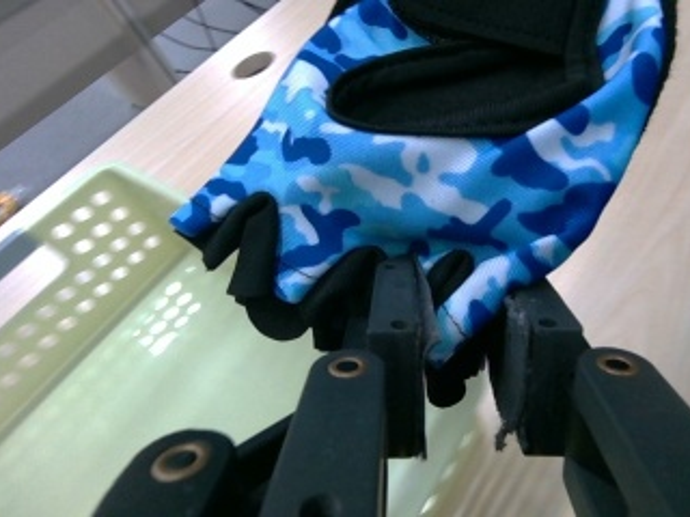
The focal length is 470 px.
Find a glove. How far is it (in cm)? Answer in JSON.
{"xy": [436, 147], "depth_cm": 8.2}
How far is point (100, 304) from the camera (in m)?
0.32
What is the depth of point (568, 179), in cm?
8.2
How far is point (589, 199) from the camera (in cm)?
8.3
